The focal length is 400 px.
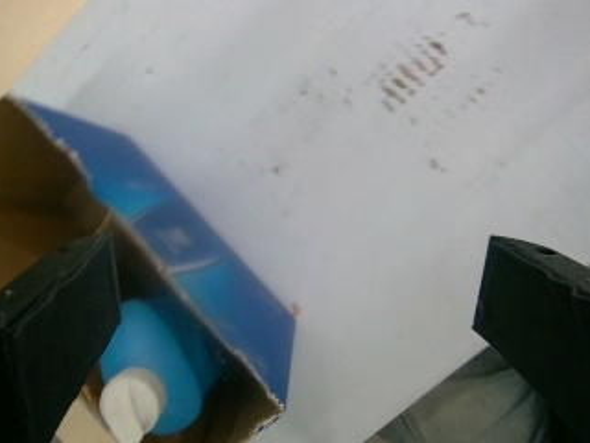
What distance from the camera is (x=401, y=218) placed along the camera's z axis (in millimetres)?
384

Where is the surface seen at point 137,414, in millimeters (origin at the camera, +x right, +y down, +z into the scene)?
(-82, 100, 201)

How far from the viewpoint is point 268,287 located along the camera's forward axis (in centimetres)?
39.1

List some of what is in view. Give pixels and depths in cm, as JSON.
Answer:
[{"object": "white cap", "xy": [128, 408], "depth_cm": 20.0}, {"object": "box", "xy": [170, 242], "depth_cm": 26.2}, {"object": "bottle", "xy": [152, 357], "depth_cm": 22.2}]

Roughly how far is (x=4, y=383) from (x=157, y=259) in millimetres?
174

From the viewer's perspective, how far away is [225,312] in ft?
0.839

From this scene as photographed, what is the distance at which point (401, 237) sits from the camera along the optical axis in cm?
38.5

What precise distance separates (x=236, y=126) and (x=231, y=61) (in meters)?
0.060

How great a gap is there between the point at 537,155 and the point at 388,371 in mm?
241

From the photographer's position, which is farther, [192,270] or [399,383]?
[399,383]

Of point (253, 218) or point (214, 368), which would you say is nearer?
point (214, 368)

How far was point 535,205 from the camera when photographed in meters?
0.382

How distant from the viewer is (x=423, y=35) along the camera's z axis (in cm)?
36.9

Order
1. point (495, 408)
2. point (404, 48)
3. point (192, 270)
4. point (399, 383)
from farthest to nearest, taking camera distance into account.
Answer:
point (495, 408) > point (399, 383) > point (404, 48) > point (192, 270)

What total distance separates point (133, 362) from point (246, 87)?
26.2 cm

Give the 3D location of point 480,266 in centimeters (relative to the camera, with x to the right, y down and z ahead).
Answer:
(17.0, 4.2, 38.8)

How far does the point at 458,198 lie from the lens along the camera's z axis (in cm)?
38.2

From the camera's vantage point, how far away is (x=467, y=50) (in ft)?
1.214
